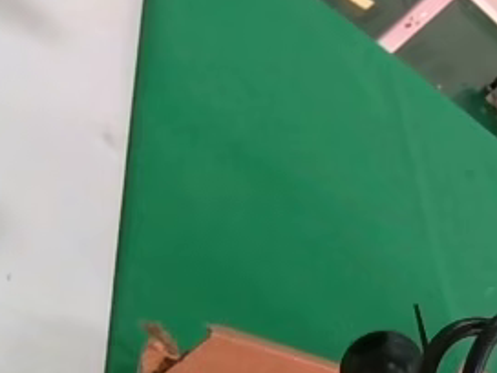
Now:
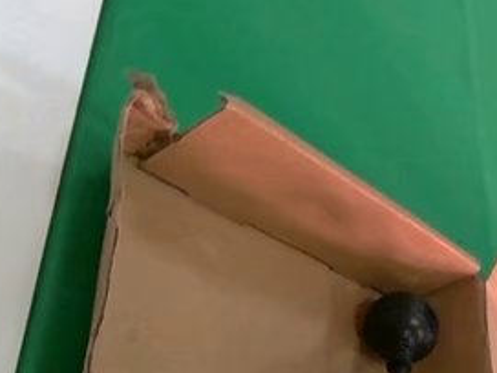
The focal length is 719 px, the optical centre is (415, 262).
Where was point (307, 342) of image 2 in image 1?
out of view
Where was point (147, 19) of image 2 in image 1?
[149, 262]
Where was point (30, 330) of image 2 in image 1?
out of view
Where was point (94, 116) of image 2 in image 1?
[119, 349]
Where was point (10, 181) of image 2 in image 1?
out of view
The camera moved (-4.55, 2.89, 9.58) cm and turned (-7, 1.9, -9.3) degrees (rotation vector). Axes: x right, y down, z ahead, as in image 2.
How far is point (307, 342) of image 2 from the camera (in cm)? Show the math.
In image 1: out of view, so can't triangulate
Depth by eye ≈ 31.9 cm
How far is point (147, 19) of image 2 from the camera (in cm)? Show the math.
In image 1: (149, 262)
Lens distortion: small
With the camera's turn undone = (149, 262) rotated by (7, -1.9, 9.3) degrees = (129, 127)
Parallax in y = 127 - 19 = 108 px
Pixels from centre = 127 - 262 = -135 px
Depth = (focal length · move down - pixels from centre · move ahead) / parallax = (719 · 2.89 - (-135) · 9.58) / 108 = (2077.91 - (-1293.3)) / 108 = 3371.21 / 108 = 31.2 cm
